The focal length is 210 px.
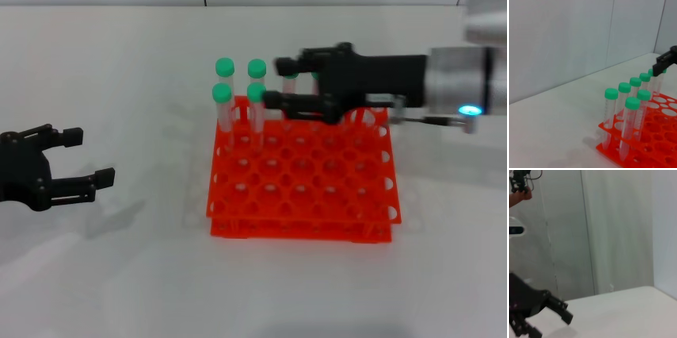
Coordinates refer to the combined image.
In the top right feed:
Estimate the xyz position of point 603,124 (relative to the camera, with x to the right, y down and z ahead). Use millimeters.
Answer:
(17, 68, 355)

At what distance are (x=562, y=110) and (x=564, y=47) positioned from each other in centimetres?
17.9

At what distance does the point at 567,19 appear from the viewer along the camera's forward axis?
0.543 meters

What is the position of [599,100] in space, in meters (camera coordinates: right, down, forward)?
(0.016, 0.041, 0.539)

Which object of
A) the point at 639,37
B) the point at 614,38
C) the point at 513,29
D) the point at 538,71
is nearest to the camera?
the point at 513,29

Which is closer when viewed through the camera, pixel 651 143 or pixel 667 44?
pixel 651 143

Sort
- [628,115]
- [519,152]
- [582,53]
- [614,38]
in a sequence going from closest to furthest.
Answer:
[628,115], [519,152], [582,53], [614,38]

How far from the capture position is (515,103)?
487mm

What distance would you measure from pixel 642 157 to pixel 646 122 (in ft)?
0.216

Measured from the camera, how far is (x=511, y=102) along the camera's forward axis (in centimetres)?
49.5

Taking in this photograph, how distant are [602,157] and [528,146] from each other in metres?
0.129

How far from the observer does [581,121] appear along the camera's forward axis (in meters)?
0.451

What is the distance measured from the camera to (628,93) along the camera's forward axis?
0.353 metres

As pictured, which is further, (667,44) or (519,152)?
(667,44)

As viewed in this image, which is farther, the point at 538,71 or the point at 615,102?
the point at 538,71

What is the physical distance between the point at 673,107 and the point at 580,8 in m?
0.339

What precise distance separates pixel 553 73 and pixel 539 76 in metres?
0.042

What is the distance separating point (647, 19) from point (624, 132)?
2.140 ft

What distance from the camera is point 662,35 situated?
0.978 meters

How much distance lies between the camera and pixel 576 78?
64.2 cm

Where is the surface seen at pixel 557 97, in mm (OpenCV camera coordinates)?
(-90, 33, 532)

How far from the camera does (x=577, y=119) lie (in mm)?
455

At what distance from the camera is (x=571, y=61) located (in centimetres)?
60.4
